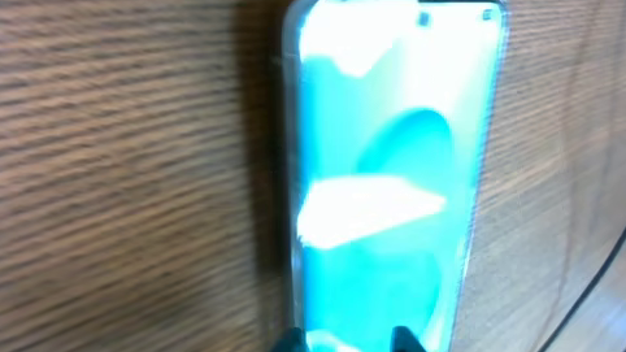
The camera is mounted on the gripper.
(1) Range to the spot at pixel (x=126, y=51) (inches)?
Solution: That's 3.0 in.
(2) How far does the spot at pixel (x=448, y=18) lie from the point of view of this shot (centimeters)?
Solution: Maybe 9.6 cm.
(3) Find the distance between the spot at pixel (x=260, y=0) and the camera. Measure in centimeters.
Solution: I'd estimate 8.5 cm.
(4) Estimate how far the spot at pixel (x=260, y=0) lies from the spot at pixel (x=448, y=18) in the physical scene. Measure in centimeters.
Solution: They're about 4.3 cm apart.
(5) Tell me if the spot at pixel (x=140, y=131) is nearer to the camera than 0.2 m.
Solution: Yes.
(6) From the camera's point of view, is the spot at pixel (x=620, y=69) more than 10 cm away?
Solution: Yes.
